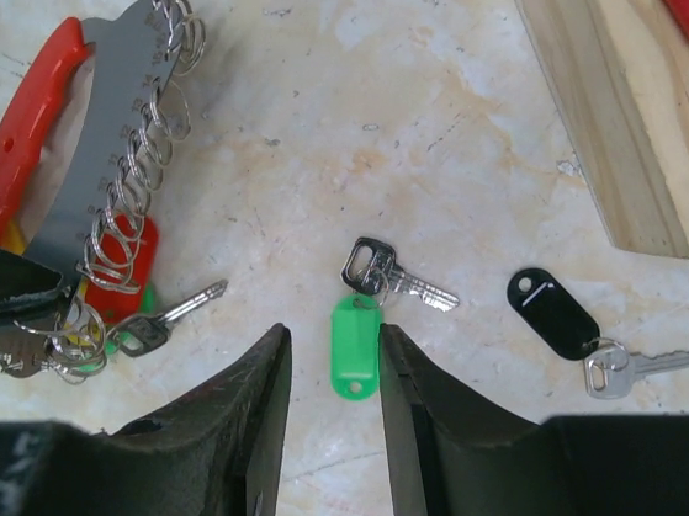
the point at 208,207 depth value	0.21 metres.
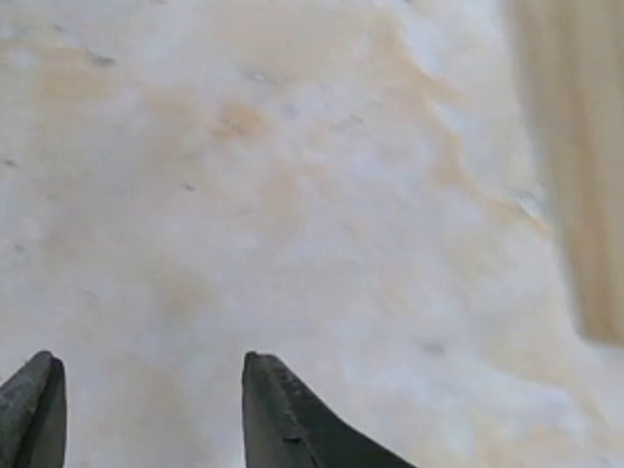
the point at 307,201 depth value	0.23 metres.
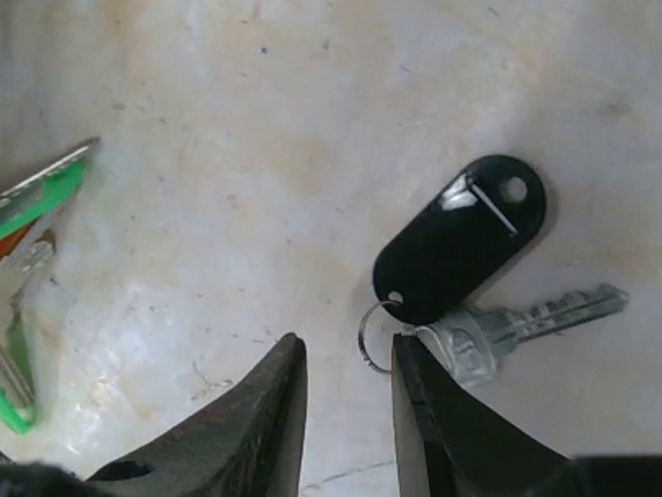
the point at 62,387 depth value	0.22 metres.
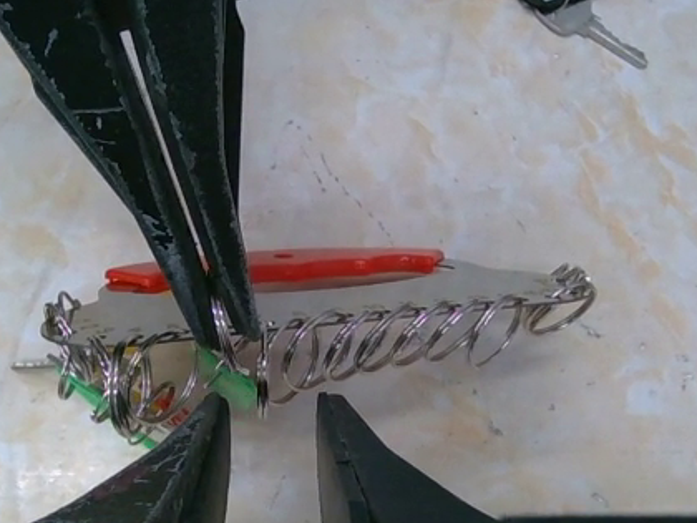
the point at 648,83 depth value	0.29 metres.
